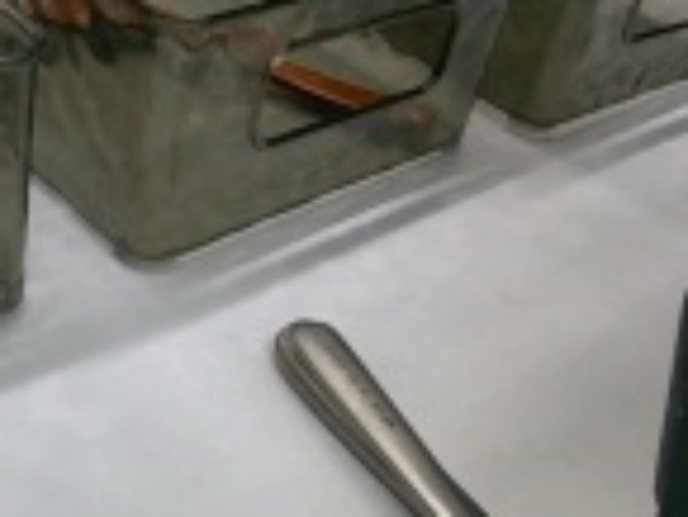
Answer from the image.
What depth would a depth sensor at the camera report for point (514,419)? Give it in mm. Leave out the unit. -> 274
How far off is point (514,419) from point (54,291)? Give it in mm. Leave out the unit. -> 126
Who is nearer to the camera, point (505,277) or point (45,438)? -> point (45,438)
